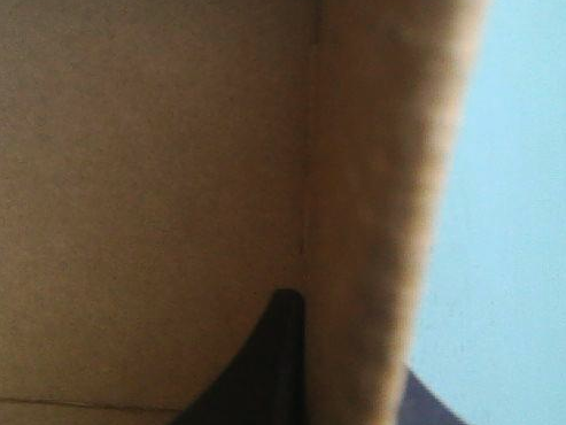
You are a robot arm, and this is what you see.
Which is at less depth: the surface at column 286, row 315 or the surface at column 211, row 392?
surface at column 211, row 392
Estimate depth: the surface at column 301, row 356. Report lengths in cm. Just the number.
9.7
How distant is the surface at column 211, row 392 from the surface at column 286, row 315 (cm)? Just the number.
2.7
